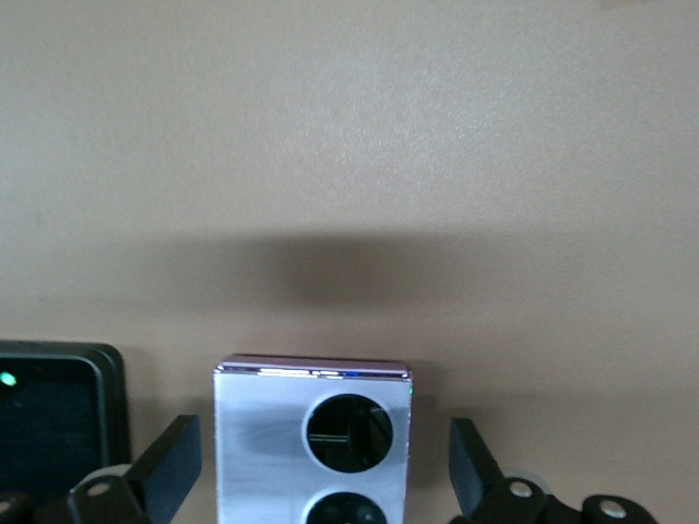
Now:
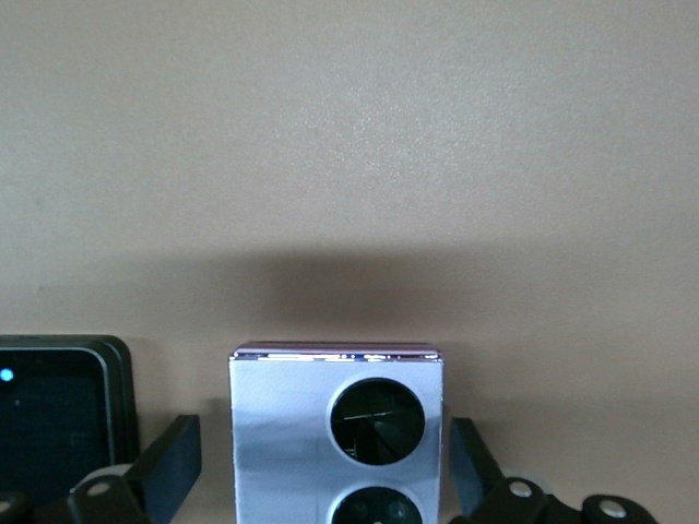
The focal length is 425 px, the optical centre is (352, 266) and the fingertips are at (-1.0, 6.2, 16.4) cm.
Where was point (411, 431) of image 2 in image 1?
[380, 443]
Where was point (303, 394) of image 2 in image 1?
[281, 406]
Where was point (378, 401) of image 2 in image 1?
[352, 413]
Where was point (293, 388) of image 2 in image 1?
[272, 400]
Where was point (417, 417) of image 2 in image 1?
[387, 430]
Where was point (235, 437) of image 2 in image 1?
[218, 443]
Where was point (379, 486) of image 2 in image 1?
[349, 491]
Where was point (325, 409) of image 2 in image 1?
[301, 420]
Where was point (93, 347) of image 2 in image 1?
[88, 356]
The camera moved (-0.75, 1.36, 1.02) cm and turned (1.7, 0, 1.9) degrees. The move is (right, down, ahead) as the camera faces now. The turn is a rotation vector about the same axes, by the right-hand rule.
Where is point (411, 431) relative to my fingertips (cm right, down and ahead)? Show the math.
Same point in image 1: (380, 443)
Lens distortion: small
Corrected for the turn = (380, 443) rotated by (-1.7, 0, -1.9) degrees = (387, 457)
Disparity in y = 457 - 431 = 26 px
Pixels from centre = 457 - 266 = 191 px
Depth = (focal length * move down - pixels from centre * move ahead) / disparity = (425 * 1.36 - 191 * 1.02) / 26 = (578 - 194.82) / 26 = 383.18 / 26 = 14.7 cm
Right of the camera = (x - centre x) * depth / focal length = (411 - 352) * 14.7 / 425 = 2.0 cm
Down from the camera = (y - centre y) * depth / focal length = (431 - 266) * 14.7 / 425 = 5.7 cm
From the fingertips = (right, down, depth) - fingertips = (2.0, 5.7, 14.7) - (-1.0, 6.2, 16.4) = (3.0, -0.5, -1.7) cm
Is that point where the fingertips would close? maybe
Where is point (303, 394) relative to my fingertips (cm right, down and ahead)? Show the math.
Same point in image 1: (281, 406)
Lens distortion: small
Corrected for the turn = (281, 406) rotated by (-1.7, 0, -1.9) degrees = (285, 422)
Disparity in y = 422 - 394 = 28 px
Pixels from centre = 422 - 266 = 156 px
Depth = (focal length * move down - pixels from centre * move ahead) / disparity = (425 * 1.36 - 156 * 1.02) / 28 = (578 - 159.12) / 28 = 418.88 / 28 = 15.0 cm
Right of the camera = (x - centre x) * depth / focal length = (303 - 352) * 15.0 / 425 = -1.7 cm
Down from the camera = (y - centre y) * depth / focal length = (394 - 266) * 15.0 / 425 = 4.5 cm
From the fingertips = (right, down, depth) - fingertips = (-1.7, 4.5, 15.0) - (-1.0, 6.2, 16.4) = (-0.7, -1.7, -1.4) cm
Is that point where the fingertips would close? no
